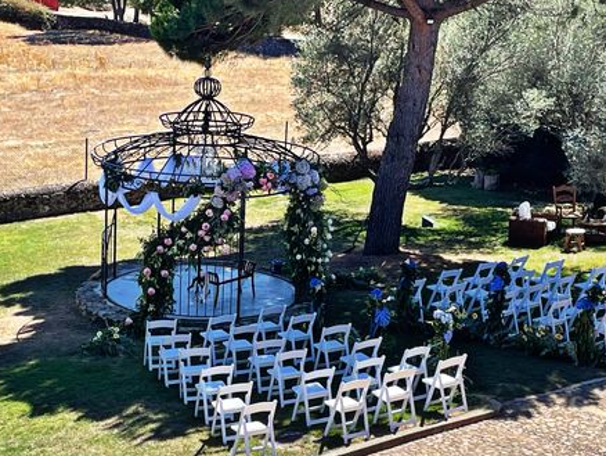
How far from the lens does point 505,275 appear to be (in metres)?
17.9

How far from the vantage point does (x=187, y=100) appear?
142ft

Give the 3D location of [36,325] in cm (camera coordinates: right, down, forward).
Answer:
(-444, 161, 1849)

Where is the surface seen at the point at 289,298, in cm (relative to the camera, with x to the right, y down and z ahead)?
(-23, 124, 1964)

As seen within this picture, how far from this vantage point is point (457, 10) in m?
22.1

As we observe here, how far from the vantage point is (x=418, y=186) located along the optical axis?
106 feet

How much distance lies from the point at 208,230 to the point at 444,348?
4.41 metres

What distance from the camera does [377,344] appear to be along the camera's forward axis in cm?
1527

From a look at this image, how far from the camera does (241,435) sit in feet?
41.8

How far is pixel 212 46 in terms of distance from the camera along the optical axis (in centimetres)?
1994

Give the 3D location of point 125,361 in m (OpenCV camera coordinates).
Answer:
(-2.63, 1.97, 16.43)

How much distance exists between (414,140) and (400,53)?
3.95m

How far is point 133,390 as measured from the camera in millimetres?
15162

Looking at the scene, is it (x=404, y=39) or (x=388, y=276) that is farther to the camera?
(x=404, y=39)

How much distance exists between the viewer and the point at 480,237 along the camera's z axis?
85.4 ft

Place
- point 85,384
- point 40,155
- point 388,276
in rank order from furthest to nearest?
point 40,155, point 388,276, point 85,384

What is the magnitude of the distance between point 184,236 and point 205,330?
1.57 m

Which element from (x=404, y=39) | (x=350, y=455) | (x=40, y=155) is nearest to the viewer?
(x=350, y=455)

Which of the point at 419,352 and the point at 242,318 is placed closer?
the point at 419,352

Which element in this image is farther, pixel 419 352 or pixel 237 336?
pixel 237 336

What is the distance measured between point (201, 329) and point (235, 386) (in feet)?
15.3

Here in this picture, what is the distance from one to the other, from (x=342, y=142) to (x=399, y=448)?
75.4ft

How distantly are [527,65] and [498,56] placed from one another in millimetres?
1066
